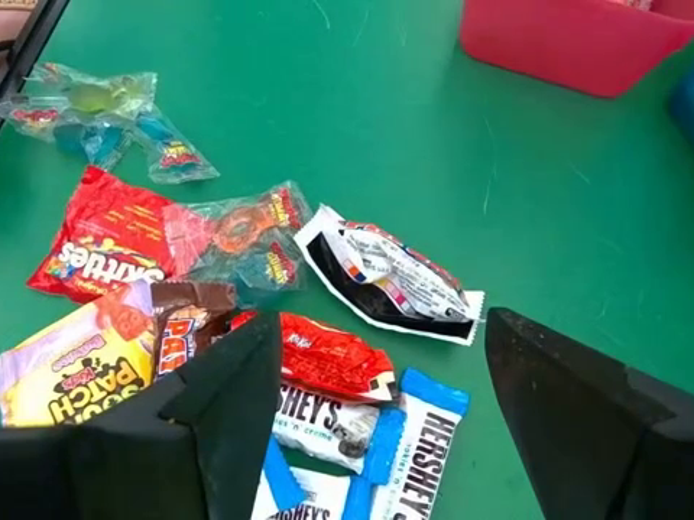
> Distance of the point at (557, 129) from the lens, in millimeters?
It's 289 millimeters away.
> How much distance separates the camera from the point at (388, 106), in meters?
Looks like 0.292 meters.
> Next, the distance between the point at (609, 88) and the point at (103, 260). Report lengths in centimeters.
It's about 30.7 centimeters.
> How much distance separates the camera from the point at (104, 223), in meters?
Looks like 0.248 meters.
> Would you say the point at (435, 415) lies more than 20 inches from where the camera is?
No
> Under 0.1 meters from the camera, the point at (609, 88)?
No
